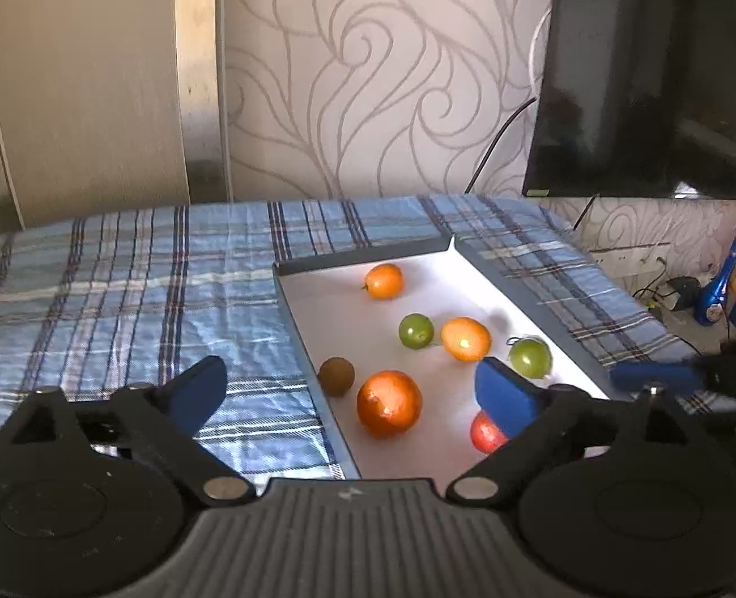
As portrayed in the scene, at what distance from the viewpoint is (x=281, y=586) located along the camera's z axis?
0.140 feet

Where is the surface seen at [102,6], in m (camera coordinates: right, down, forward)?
(-0.325, -0.352, 0.348)

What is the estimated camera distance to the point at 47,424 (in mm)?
74

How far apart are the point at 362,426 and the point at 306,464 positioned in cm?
4.3

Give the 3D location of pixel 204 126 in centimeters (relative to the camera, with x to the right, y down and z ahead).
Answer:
(-20.5, -21.4, 47.2)

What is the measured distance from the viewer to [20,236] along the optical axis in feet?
1.24

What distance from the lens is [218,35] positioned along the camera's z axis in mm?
423

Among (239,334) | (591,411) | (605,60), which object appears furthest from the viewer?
(605,60)

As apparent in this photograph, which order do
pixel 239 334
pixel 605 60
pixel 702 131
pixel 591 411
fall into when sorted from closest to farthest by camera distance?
pixel 591 411 < pixel 239 334 < pixel 605 60 < pixel 702 131

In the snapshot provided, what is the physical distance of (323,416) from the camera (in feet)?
0.77

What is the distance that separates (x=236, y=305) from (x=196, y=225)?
13.4cm

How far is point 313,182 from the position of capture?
62.3 cm

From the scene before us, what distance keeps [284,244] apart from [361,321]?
5.87 inches

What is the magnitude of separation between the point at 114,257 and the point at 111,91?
230 millimetres

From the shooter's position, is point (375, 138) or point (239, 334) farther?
point (375, 138)

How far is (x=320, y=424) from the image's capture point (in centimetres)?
26.2

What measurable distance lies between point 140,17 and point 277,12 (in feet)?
0.60

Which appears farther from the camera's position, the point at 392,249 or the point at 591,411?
the point at 392,249

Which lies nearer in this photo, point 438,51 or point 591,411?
point 591,411

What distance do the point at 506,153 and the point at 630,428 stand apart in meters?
0.69

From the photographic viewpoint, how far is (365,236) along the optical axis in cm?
46.0

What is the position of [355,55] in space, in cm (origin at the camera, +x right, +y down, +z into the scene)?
(-1.5, -33.7, 52.0)

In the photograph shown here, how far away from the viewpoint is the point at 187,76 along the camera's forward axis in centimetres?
42.8
